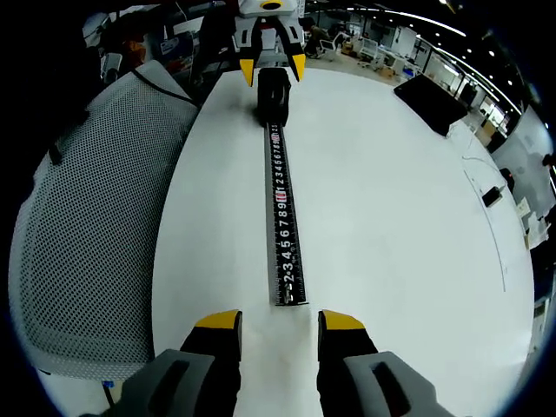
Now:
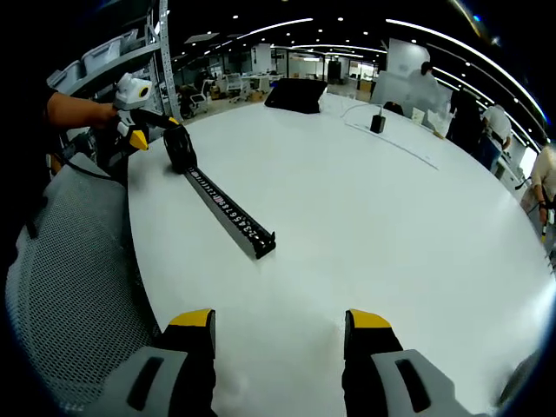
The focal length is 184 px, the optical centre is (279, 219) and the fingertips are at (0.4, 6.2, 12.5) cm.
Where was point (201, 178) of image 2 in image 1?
[278, 149]
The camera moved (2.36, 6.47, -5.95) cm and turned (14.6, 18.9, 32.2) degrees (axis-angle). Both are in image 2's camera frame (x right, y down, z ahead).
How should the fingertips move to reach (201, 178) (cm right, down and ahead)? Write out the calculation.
Same point in image 1: (278, 149)
Lens distortion: small
Corrected for the turn = (278, 149) rotated by (-14.6, -18.9, -32.2) degrees = (193, 222)
Disparity in y = 222 - 178 = 44 px
Pixels from centre = 222 - 219 = 3 px
Depth = (focal length · move down - pixels from centre · move ahead) / disparity = (184 · 6.47 - 3 · (-5.95)) / 44 = (1190.48 - (-17.85)) / 44 = 1208.33 / 44 = 27.5 cm
Right of the camera ≈ -12.8 cm
Down from the camera ≈ -6.8 cm
From the fingertips = (right, down, depth) - fingertips = (-12.8, -6.8, 27.5) - (0.4, 6.2, 12.5) = (-13.2, -13.0, 15.0) cm
Would closing now pinch that exact spot? no
